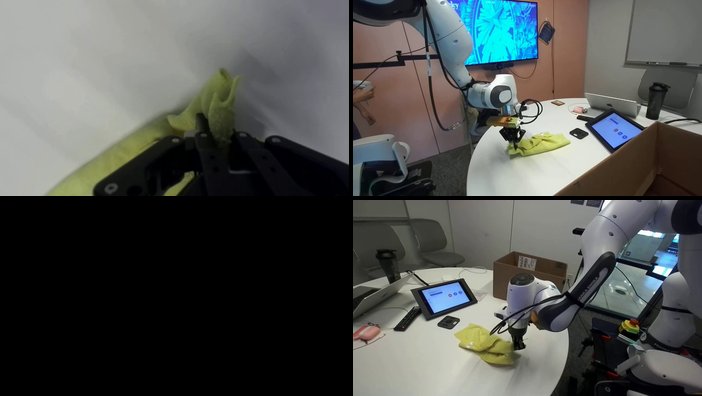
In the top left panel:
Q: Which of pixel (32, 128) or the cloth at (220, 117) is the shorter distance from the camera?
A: The cloth at (220, 117) is closest.
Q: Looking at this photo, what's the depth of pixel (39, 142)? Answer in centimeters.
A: Approximately 24.1 centimeters.
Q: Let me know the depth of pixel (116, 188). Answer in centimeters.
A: About 8.3 centimeters.
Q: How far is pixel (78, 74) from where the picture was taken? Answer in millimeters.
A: Roughly 215 millimeters from the viewpoint.
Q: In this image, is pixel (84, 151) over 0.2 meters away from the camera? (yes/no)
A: yes
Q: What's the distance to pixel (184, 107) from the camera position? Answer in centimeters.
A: 21.4 centimeters or so.
